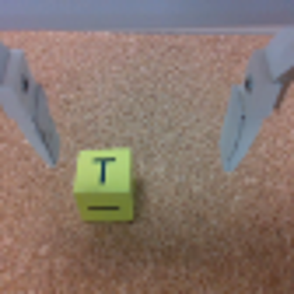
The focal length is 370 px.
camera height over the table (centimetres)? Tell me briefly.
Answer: The camera is at 21 centimetres.
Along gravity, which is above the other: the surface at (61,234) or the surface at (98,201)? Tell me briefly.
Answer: The surface at (98,201) is higher.
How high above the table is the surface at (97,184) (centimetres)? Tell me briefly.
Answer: It's 3 centimetres up.
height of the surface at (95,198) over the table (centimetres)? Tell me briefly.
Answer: It's 3 centimetres up.
